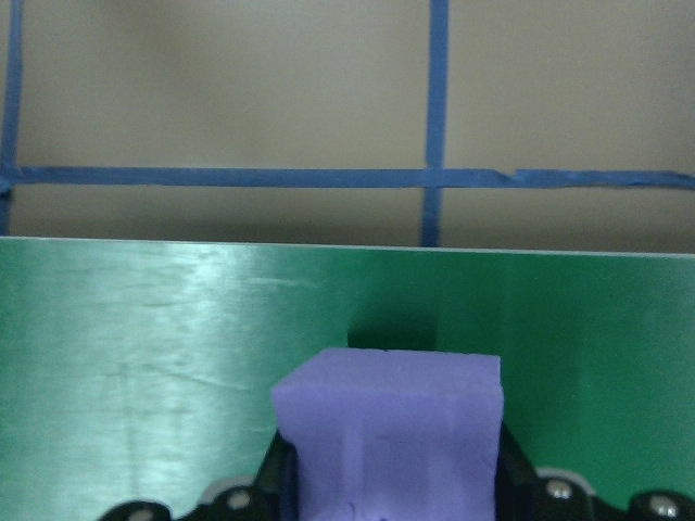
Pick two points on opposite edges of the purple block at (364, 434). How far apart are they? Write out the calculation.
Physical size ≈ 5.9 cm
Endpoints: (281, 434), (498, 434)
Size in the image = 498 - 281 = 217 px
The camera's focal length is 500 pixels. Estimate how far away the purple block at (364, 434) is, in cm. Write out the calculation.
Depth = focal length · physical size / size in the image = 500 · 5.9 / 217 = 13.6 cm
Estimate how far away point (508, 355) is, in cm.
19.6
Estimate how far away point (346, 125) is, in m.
0.27
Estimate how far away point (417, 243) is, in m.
0.27
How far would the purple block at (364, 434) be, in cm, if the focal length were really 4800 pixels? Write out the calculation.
Depth = focal length · physical size / size in the image = 4800 · 5.9 / 217 = 130.5 cm
